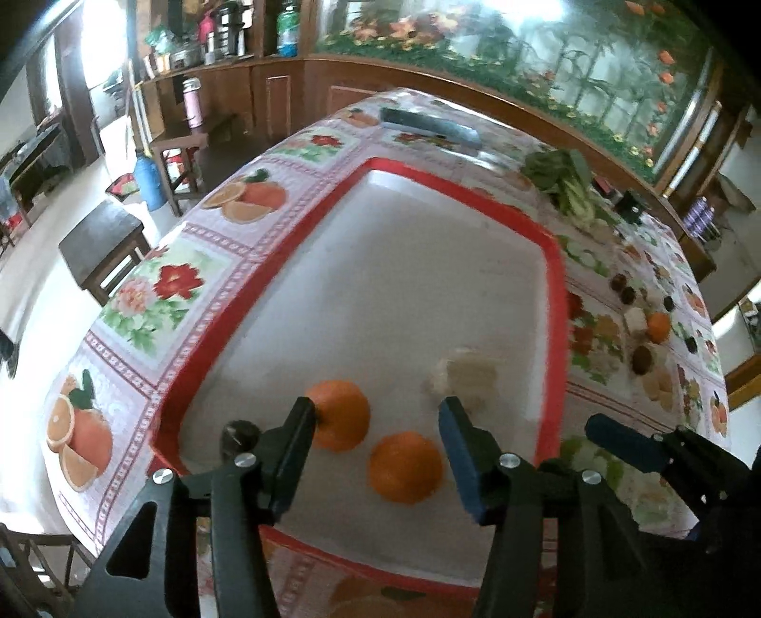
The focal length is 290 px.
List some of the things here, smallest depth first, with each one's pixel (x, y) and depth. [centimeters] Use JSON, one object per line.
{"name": "orange fruit", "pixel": [406, 467], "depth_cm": 12.0}
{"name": "orange fruit", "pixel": [343, 410], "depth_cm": 13.0}
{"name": "beige round food", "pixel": [236, 211], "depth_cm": 21.7}
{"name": "white tray with red rim", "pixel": [400, 268], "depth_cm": 21.8}
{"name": "beige round food", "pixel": [229, 192], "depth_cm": 22.8}
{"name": "orange fruit", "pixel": [270, 195], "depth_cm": 23.4}
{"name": "dark round fruit", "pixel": [618, 282], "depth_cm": 25.2}
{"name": "dark wooden stool", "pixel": [216, 162], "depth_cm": 74.8}
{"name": "blue bottle", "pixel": [147, 188], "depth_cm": 107.2}

